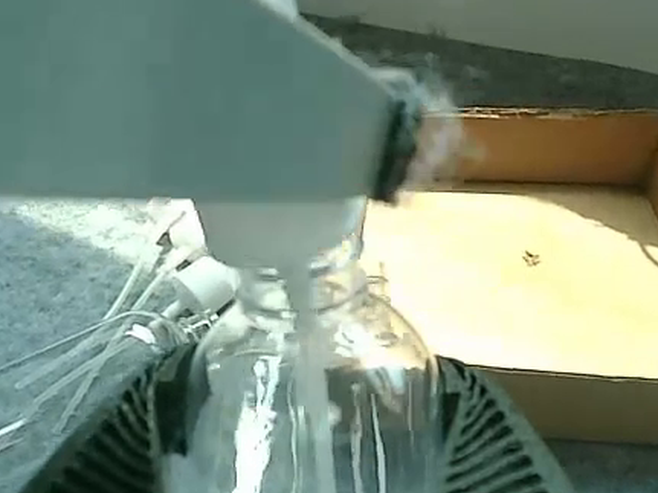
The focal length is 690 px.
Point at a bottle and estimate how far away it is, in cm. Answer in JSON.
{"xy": [387, 463], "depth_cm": 11.0}
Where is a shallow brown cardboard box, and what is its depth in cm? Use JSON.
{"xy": [587, 266], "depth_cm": 30.8}
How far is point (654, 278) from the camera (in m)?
0.300
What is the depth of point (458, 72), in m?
0.443
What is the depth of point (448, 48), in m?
0.469
